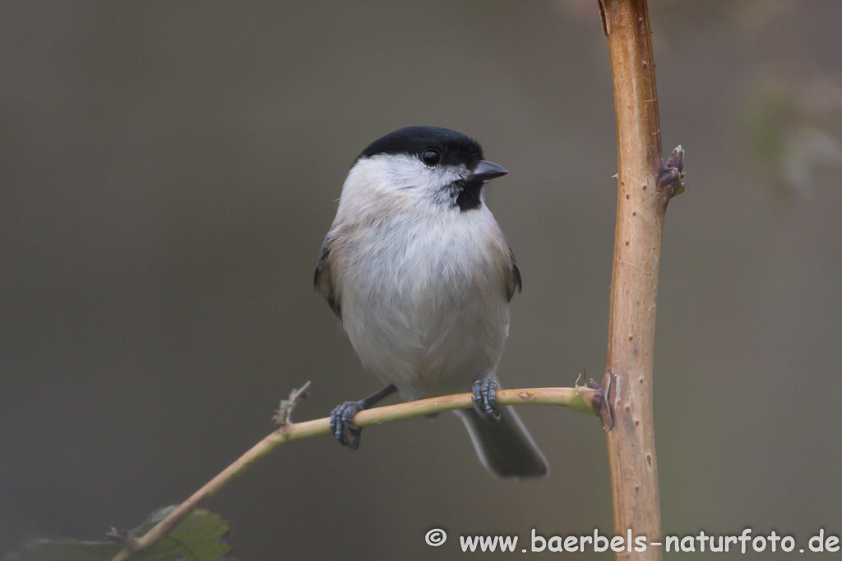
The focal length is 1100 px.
Judging by the image, how wide do you think the perched bird near x=426, y=285 is? A rough figure will do. Answer in a sentence.
Answer: The real-world width of the perched bird near x=426, y=285 is close to 49 mm.
Please tell me the depth of the perched bird near x=426, y=285 as seen from the camera. A rough figure will do. Answer in a sentence.
Answer: By my estimate, the perched bird near x=426, y=285 is 271 mm from the camera.
